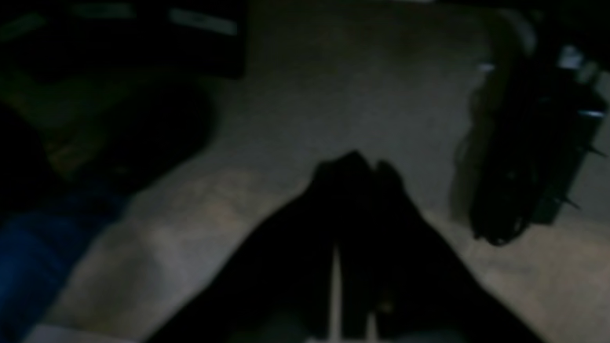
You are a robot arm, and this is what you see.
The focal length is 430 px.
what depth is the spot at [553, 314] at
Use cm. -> About 70.6 cm.
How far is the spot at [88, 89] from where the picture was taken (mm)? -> About 703 mm.
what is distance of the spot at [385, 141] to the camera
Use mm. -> About 642 mm.
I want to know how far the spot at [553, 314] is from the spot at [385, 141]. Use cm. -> About 44.6 cm.
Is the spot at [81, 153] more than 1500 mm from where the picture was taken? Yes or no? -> No.
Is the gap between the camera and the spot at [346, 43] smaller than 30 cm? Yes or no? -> No.
